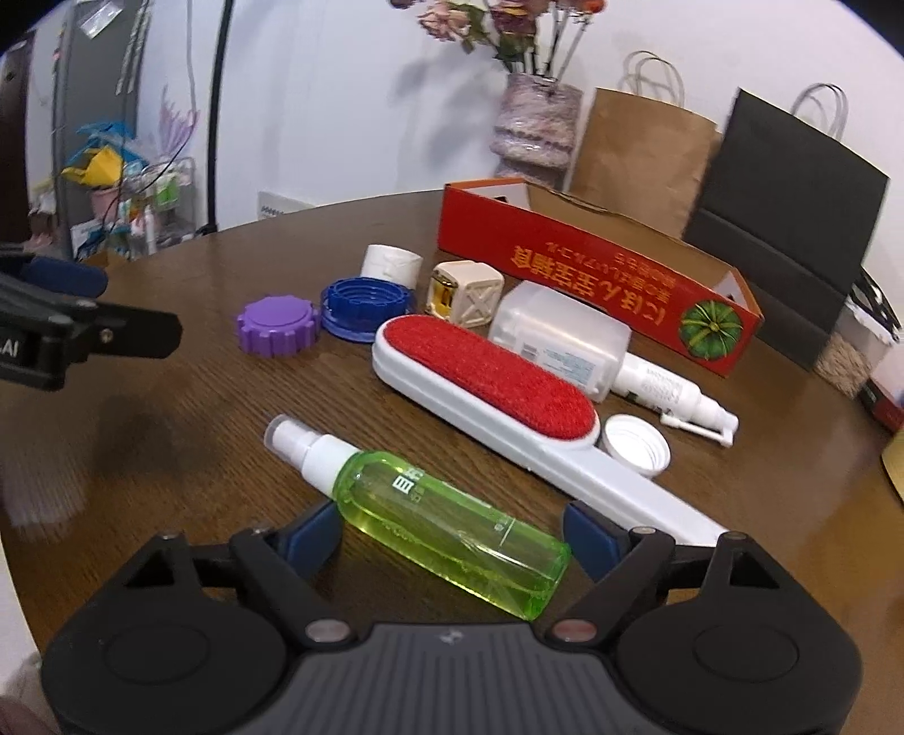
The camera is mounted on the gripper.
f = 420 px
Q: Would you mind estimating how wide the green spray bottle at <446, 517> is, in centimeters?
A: Approximately 3.0 cm.
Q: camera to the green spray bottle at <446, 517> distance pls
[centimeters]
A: Approximately 13.9 cm.
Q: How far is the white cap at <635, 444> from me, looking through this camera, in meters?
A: Approximately 0.209 m.
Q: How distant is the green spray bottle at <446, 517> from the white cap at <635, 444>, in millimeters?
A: Approximately 123 mm.
